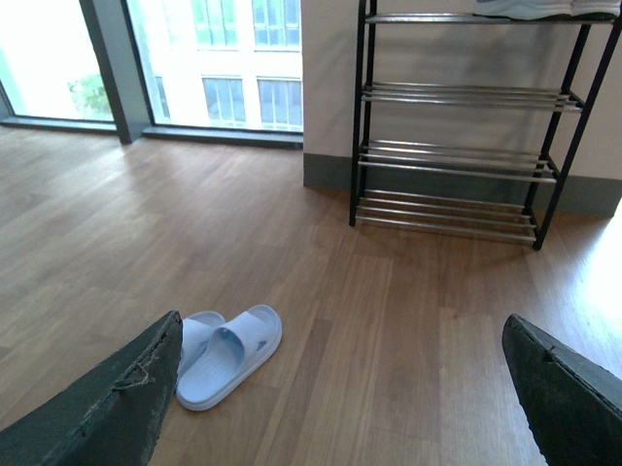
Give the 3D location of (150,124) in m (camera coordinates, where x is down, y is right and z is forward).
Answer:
(-0.532, -0.759, 1.813)

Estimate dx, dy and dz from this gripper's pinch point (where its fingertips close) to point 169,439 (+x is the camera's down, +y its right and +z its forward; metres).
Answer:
(0.293, -0.229, 0.499)

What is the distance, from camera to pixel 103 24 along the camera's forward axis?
59.68 inches

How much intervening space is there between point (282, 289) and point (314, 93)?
0.626m

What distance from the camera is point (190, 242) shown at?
3.462 ft

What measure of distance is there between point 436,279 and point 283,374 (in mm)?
440

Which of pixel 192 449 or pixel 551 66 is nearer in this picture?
pixel 192 449

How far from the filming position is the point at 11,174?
1439 mm

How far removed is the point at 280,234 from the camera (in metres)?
1.091

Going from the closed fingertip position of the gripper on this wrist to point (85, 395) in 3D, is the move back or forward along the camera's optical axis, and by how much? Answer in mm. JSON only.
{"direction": "back", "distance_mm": 33}

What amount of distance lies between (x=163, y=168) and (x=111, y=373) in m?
1.538

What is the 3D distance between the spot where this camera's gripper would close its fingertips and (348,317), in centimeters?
73.0

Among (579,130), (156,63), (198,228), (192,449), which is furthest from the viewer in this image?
(156,63)

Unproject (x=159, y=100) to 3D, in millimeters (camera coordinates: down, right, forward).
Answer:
(-647, -713, 1812)

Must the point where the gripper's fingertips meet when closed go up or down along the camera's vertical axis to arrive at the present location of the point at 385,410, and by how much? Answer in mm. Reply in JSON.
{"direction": "down", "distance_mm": 264}

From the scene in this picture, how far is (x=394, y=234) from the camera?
1.096m

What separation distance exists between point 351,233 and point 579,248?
0.620 m

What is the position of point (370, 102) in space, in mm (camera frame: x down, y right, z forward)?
(-405, 178, 1155)

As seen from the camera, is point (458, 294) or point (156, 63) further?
point (156, 63)

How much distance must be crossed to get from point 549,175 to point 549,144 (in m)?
0.090

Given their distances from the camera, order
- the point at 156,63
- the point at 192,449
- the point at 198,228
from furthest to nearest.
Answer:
the point at 156,63 → the point at 198,228 → the point at 192,449

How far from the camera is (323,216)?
1184 mm

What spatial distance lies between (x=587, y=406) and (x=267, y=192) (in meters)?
1.271

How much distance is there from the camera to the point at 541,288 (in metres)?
0.888

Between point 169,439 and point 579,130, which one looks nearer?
point 169,439

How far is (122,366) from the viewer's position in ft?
0.244

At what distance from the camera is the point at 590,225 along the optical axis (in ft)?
3.767
